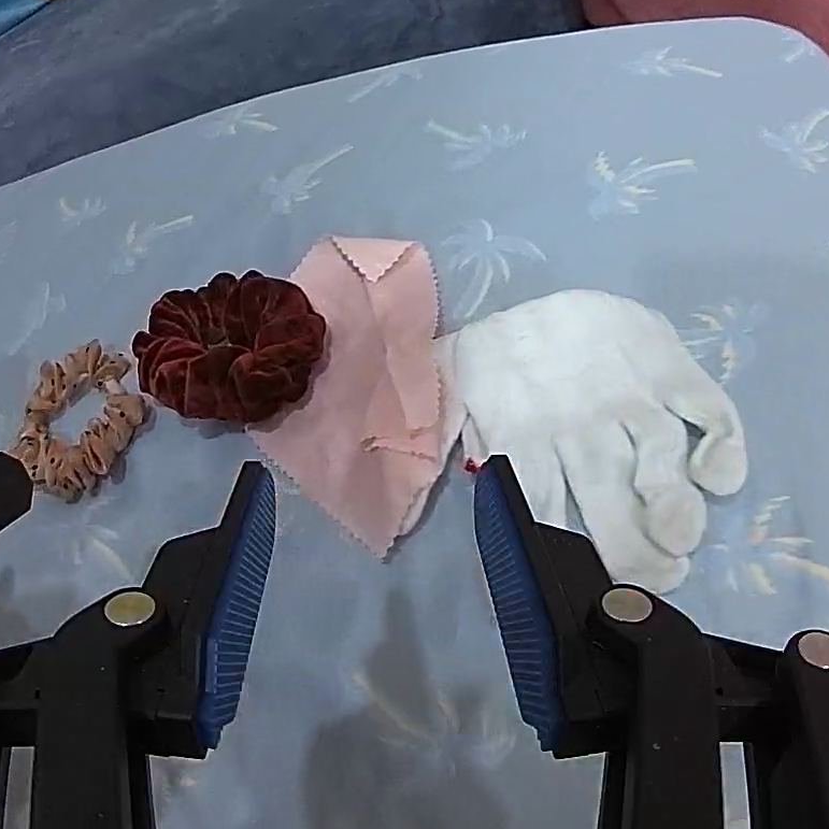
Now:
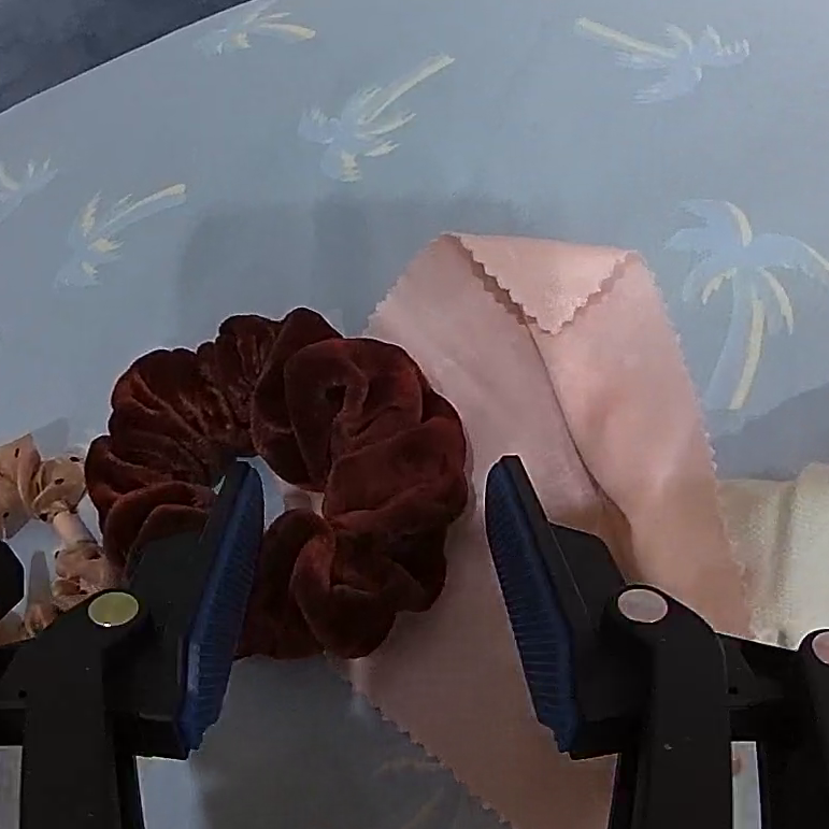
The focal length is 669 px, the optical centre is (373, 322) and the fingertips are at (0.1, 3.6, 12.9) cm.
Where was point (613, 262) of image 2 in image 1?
[405, 246]
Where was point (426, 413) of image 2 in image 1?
[306, 312]
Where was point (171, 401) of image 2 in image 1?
[184, 311]
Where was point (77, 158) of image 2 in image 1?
[121, 197]
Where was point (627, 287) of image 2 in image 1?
[411, 258]
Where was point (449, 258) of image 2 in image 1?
[327, 248]
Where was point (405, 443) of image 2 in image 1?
[293, 320]
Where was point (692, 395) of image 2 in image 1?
[436, 307]
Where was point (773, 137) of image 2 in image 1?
[523, 184]
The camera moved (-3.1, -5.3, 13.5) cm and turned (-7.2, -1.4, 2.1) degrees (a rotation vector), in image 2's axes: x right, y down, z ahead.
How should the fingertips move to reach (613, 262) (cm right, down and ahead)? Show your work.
Same point in image 1: (405, 246)
Lens distortion: small
Corrected for the turn = (405, 246) rotated by (7.2, 1.4, -2.1) degrees = (418, 158)
Parallax in x = 418 - 613 = -195 px
Pixels from centre = 418 - 373 = 45 px
Depth = (focal length * move right - pixels from centre * move ahead) / parallax = (669 * (-3.1) - 45 * 13.5) / (-195) = (-2073.9 - 607.5) / (-195) = -2681.4 / (-195) = 13.8 cm
Right of the camera: about 5.2 cm
Down from the camera: about -1.3 cm
Offset = (right, down, depth) - fingertips = (5.2, -1.3, 13.8) - (0.1, 3.6, 12.9) = (5.1, -4.9, 0.9) cm
Would closing now pinch that exact spot? no
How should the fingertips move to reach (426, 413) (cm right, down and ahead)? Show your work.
Same point in image 1: (306, 312)
Lens distortion: small
Corrected for the turn = (306, 312) rotated by (7.2, 1.4, -2.1) degrees = (320, 230)
Parallax in y = 230 - 413 = -183 px
Pixels from centre = 230 - 322 = -92 px
Depth = (focal length * move down - pixels from centre * move ahead) / parallax = (669 * (-5.3) - (-92) * 13.5) / (-183) = (-3545.7 - (-1242)) / (-183) = -2303.7 / (-183) = 12.6 cm
Right of the camera = (x - centre x) * depth / focal length = (426 - 373) * 12.6 / 669 = 1.0 cm
Down from the camera = (y - centre y) * depth / focal length = (413 - 322) * 12.6 / 669 = 1.7 cm
Offset = (right, down, depth) - fingertips = (1.0, 1.7, 12.6) - (0.1, 3.6, 12.9) = (0.9, -1.9, -0.3) cm
Would closing now pinch that exact spot? no
